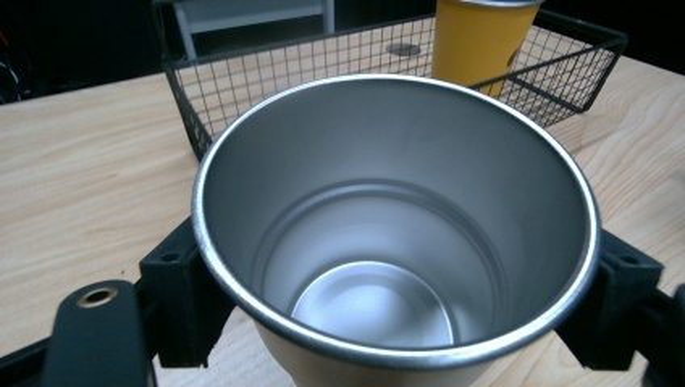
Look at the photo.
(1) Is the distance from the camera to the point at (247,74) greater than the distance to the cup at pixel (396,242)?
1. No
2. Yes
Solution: 2.
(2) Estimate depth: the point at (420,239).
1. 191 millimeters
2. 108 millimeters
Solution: 2.
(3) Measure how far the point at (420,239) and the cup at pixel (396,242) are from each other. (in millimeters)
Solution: 8 millimeters
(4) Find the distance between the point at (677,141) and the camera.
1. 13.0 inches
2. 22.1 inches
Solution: 1.
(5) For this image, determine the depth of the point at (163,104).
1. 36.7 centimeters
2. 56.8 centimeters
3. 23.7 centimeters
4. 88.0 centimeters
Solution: 1.
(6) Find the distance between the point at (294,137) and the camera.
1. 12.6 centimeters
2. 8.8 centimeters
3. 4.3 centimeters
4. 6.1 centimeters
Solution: 2.
